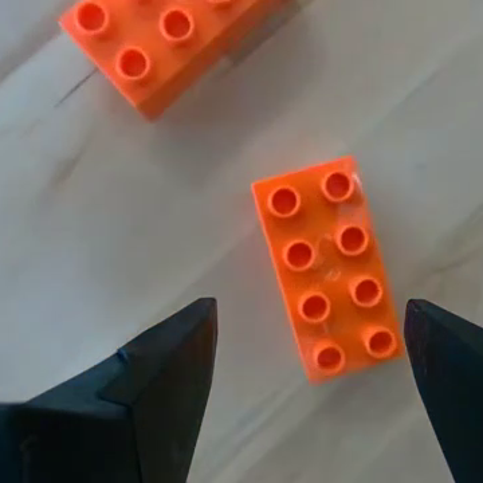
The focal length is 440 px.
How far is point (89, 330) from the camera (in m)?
0.145
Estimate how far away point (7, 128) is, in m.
0.138
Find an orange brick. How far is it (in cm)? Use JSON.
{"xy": [152, 40], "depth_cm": 12.0}
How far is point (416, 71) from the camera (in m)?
0.146
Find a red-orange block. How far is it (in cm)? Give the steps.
Location: (310, 200)
Edge pixels: (301, 170), (358, 369)
Size in the image = √((358 - 301)² + (369 - 170)²) = 207 px
Actual size ≈ 6.1 cm
Depth = focal length × actual size / size in the image = 440 × 6.1 / 207 = 13.0 cm
